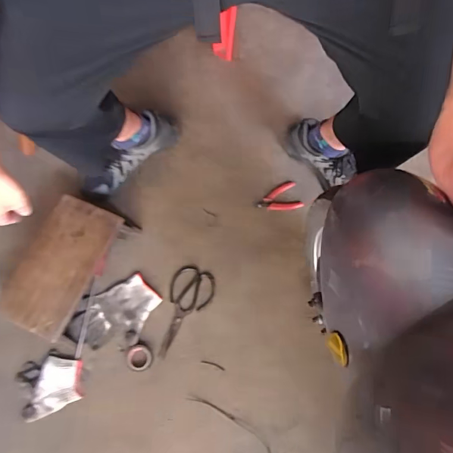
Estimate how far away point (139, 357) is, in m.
0.86
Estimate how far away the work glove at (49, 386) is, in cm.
85.5
